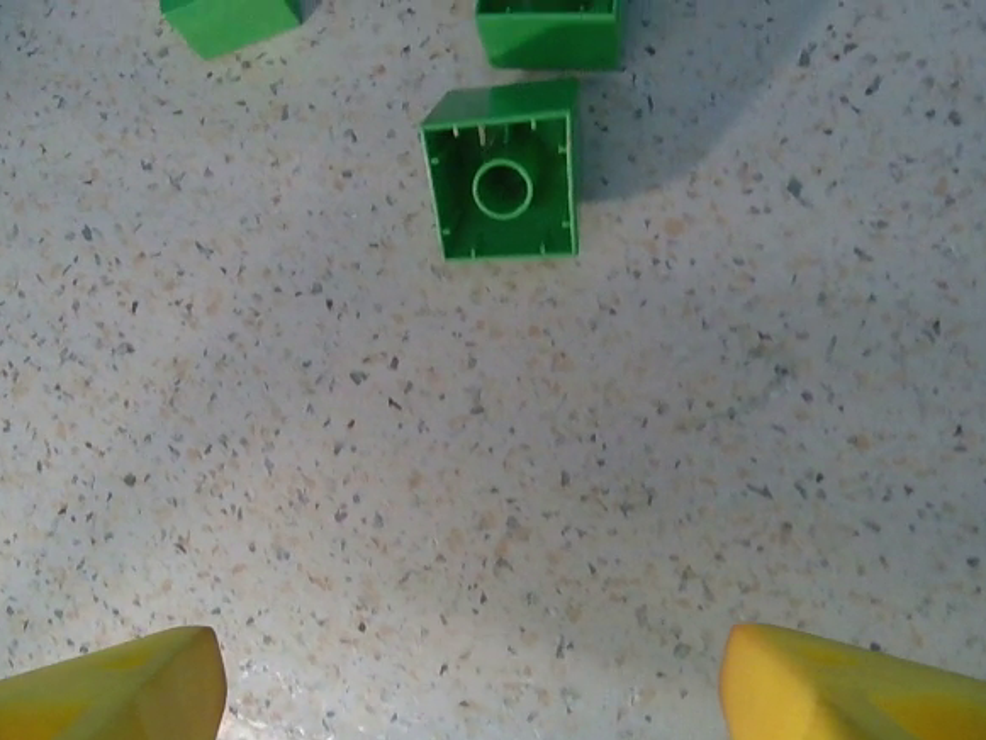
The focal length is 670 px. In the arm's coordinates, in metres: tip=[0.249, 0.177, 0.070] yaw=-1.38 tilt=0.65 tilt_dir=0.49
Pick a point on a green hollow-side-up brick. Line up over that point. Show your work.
Green hollow-side-up brick: pixel (535, 34)
Going straight down, the gripper lands at: (529, 607)
Error right in the picture ~ 0.008 m
Error up in the picture ~ 0.126 m
Picture right, in the arm's axes = (cos(yaw), sin(yaw)) = (cos(-1.38), sin(-1.38)) = (0.190, -0.982)
Picture up, in the arm's axes = (-sin(yaw), cos(yaw)) = (0.982, 0.190)
Move = error right * picture right + error up * picture up = 0.008 * (0.190, -0.982) + 0.126 * (0.982, 0.190) = (0.125, 0.016) m
Goal = tip + move = (0.249, 0.177) + (0.125, 0.016) = (0.374, 0.193) m
Length of the move = sqrt(0.125**2 + 0.016**2) = 0.126 m
Lined up to begin with (within 0.02 m)? 0.126 >= 0.02, so no
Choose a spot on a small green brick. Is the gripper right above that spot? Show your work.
Small green brick: pixel (501, 145)
Going straight down, the gripper lands at: (529, 607)
Error right in the picture ~ 0.000 m
Error up in the picture ~ 0.099 m
Picture right, in the arm's axes = (cos(yaw), sin(yaw)) = (cos(-1.38), sin(-1.38)) = (0.190, -0.982)
Picture up, in the arm's axes = (-sin(yaw), cos(yaw)) = (0.982, 0.190)
Move = error right * picture right + error up * picture up = 0.000 * (0.190, -0.982) + 0.099 * (0.982, 0.190) = (0.097, 0.019) m
Goal = tip + move = (0.249, 0.177) + (0.097, 0.019) = (0.346, 0.196) m
Length of the move = sqrt(0.097**2 + 0.019**2) = 0.099 m
Lined up (within 0.02 m)? 0.099 >= 0.02, so no
